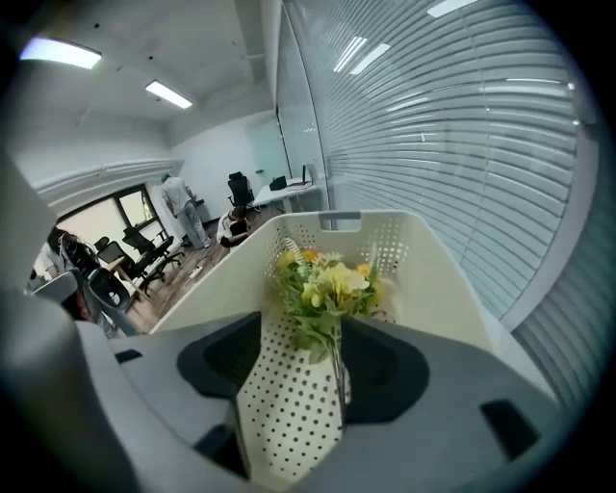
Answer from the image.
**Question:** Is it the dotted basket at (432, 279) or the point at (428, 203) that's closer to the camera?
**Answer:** the dotted basket at (432, 279)

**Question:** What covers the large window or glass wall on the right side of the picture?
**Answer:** Horizontal blinds

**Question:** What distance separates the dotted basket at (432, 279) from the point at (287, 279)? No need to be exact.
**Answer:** approximately 20 cm

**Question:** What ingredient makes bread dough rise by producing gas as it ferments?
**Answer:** Yeast

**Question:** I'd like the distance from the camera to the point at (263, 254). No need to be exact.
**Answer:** approximately 24 cm

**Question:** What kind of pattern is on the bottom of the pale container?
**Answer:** It has rows of small round holes.

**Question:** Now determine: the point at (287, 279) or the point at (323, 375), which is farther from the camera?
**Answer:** the point at (287, 279)

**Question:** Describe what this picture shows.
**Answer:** A gripper is over a cream basket with a bunch of yellow and orange flowers in it, in an office with people and black chairs in the background.

